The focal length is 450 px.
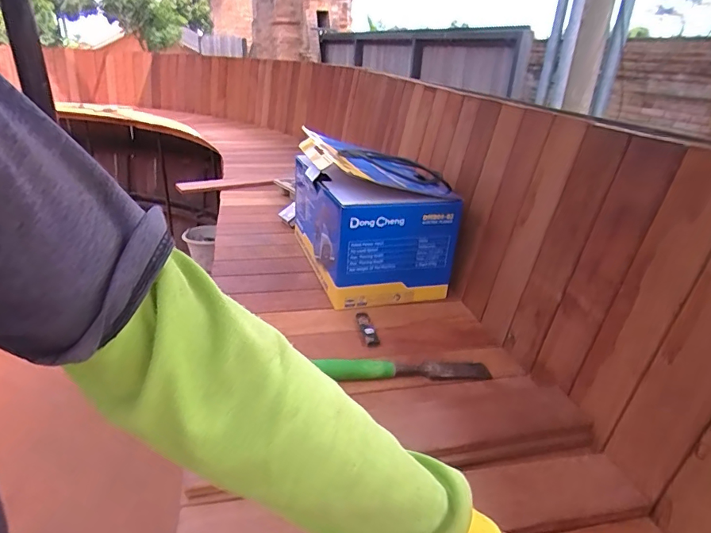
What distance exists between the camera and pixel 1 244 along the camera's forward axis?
17.4 cm

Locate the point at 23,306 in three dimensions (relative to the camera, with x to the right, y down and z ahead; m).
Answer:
(-0.137, 0.016, 0.183)

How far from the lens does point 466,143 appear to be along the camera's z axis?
33.37 inches

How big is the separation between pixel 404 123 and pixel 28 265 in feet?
3.551

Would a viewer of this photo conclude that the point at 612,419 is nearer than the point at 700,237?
No

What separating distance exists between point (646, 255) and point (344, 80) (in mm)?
1360

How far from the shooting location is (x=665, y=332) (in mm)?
430

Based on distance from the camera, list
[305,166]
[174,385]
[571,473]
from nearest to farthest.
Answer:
[174,385], [571,473], [305,166]

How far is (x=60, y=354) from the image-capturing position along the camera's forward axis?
20.0 centimetres

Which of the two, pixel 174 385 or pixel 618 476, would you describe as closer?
pixel 174 385

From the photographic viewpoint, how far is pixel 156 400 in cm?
21.4

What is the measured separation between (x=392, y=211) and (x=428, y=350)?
20.9cm

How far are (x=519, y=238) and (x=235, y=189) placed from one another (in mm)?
859

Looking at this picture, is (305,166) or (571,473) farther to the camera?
(305,166)

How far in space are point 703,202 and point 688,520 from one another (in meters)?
0.280

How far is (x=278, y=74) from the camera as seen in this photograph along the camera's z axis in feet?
6.607

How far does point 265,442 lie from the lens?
9.04 inches

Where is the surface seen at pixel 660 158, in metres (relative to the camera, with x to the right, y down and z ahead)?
(0.298, -0.106, 0.439)

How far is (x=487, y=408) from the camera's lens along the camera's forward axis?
50.9 cm

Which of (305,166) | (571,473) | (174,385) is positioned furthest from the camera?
(305,166)

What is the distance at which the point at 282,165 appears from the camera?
153.4 cm

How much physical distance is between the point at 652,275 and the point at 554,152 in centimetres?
23.8

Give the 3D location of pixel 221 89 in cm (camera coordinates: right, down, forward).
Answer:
(-69.1, -91.8, 231.0)
